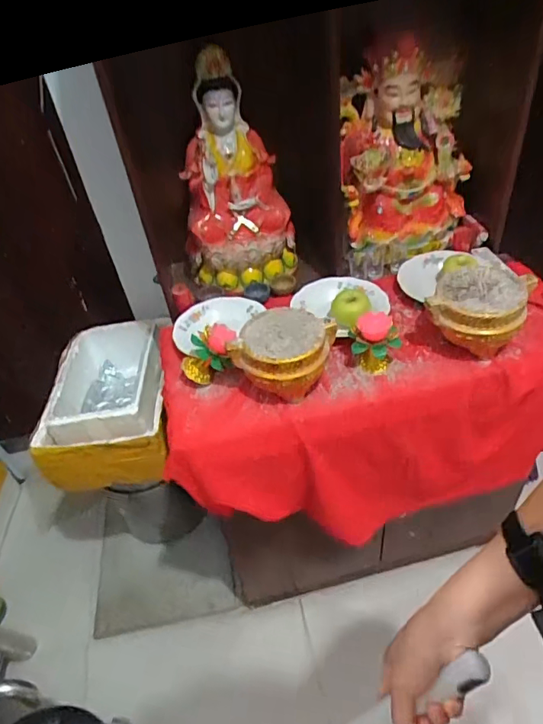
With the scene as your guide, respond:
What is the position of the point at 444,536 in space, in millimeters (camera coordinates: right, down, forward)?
(474, 481, 1368)

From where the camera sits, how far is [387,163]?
3.551 ft

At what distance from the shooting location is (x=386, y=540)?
1.332 meters

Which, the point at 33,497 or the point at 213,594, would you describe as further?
the point at 33,497

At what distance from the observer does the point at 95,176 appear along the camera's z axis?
4.036 ft

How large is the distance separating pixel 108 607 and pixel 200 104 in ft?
4.443

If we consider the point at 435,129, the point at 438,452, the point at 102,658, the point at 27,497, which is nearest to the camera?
the point at 438,452

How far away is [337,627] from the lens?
135.4cm

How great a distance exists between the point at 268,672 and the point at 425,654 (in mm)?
1120

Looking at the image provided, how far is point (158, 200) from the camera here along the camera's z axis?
3.351 feet

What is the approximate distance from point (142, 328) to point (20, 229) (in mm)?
499

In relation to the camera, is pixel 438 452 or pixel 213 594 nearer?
pixel 438 452

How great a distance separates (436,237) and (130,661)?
1431mm

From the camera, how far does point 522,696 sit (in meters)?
1.213

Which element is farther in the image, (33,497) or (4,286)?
(33,497)

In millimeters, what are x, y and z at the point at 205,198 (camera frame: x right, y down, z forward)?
(-145, -360, 1095)

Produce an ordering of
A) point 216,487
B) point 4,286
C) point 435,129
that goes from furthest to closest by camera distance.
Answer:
1. point 4,286
2. point 435,129
3. point 216,487

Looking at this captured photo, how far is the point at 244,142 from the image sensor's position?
1135 mm

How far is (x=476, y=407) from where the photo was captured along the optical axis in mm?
902

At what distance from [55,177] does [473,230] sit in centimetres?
106.5

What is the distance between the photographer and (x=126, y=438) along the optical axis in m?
1.062

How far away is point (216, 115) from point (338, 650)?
137.0cm

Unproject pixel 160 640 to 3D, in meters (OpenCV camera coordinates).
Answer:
(-0.322, 0.810, 1.447)
